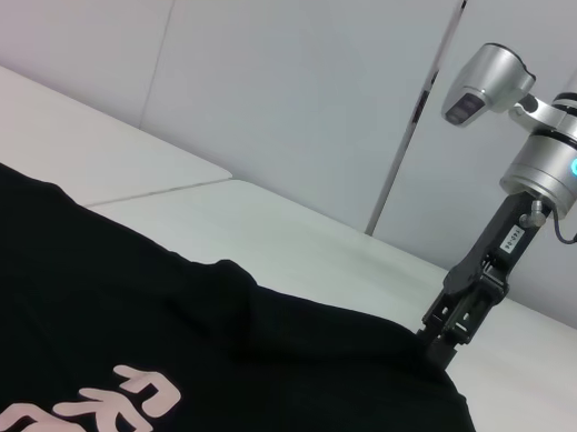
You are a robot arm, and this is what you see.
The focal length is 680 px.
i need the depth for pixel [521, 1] In this image, the depth of pixel [521, 1] is roughly 80.4 cm.
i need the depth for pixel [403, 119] In this image, the depth of pixel [403, 119] is roughly 87.1 cm.
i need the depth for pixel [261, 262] In this image, the depth of pixel [261, 262] is roughly 66.9 cm.
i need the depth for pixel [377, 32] In this image, the depth of pixel [377, 32] is roughly 86.6 cm.
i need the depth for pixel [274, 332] In this image, the depth of pixel [274, 332] is roughly 51.0 cm.
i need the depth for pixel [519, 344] In this image, the depth of pixel [519, 344] is roughly 69.7 cm.
